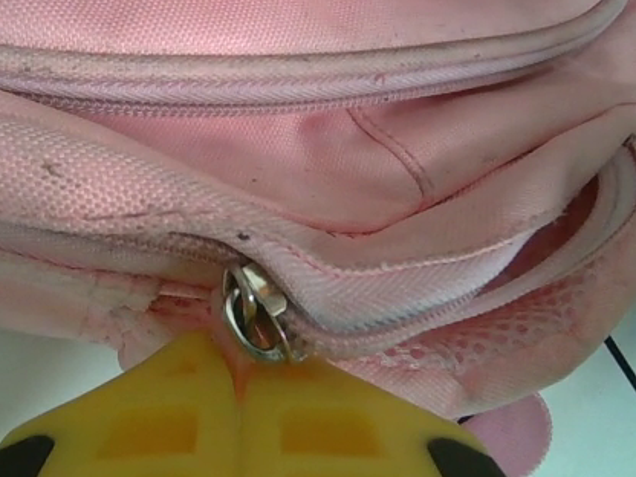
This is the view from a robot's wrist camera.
Between the bag at pixel (98, 46) and the metal zip slider at pixel (254, 303), the distance is 4 centimetres.
The range from the camera to the bag at pixel (98, 46) is 8 centimetres.
